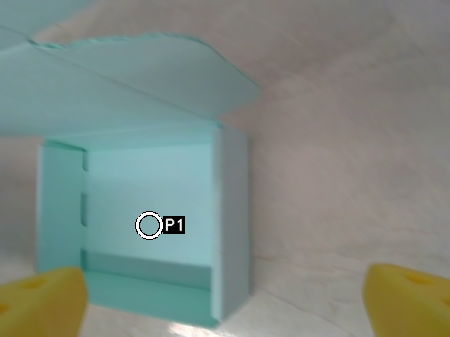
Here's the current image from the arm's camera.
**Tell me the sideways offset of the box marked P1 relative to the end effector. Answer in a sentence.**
To be in line with the box marked P1, the fingertips should slide 5.3 centimetres to the left.

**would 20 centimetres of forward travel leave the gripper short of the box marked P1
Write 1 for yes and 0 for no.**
0

